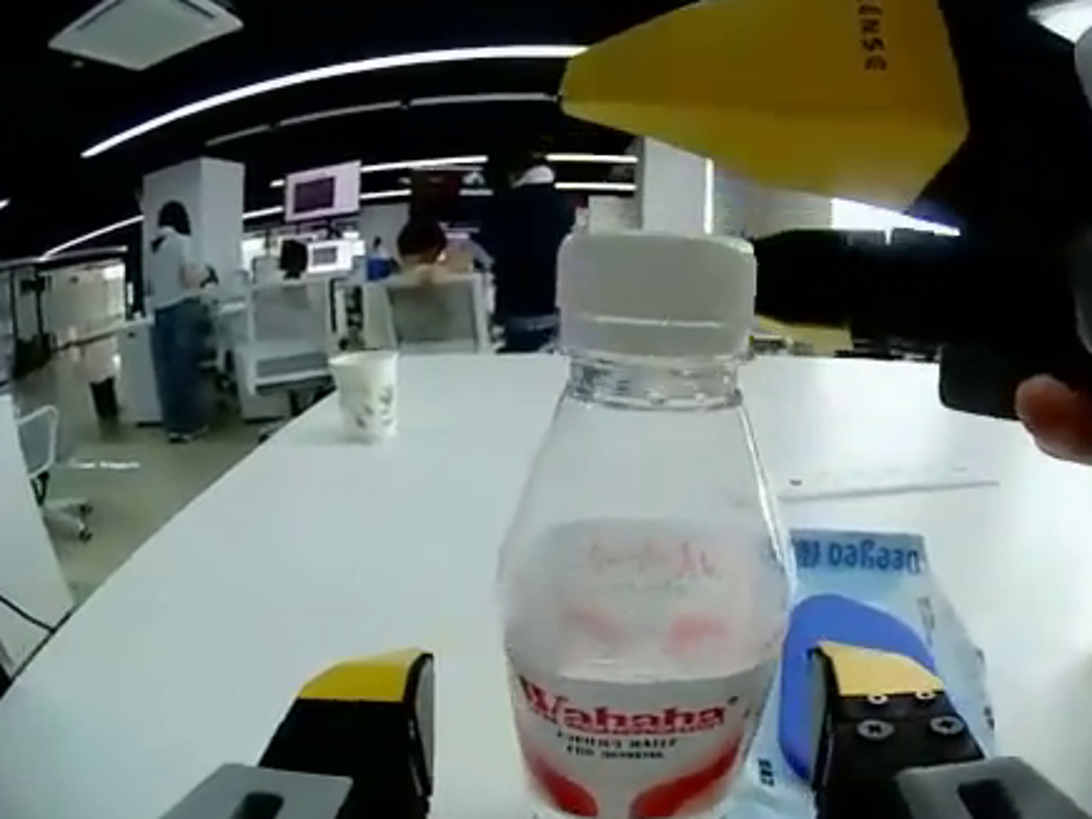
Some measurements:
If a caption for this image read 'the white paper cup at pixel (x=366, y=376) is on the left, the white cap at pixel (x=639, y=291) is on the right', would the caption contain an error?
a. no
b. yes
a. no

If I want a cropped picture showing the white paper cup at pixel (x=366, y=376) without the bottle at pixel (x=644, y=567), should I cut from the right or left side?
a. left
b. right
b. right

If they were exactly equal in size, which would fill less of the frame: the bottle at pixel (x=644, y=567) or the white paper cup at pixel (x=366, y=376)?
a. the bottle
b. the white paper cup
b. the white paper cup

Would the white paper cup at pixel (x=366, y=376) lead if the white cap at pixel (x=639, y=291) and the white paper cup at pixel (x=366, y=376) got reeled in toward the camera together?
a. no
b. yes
a. no

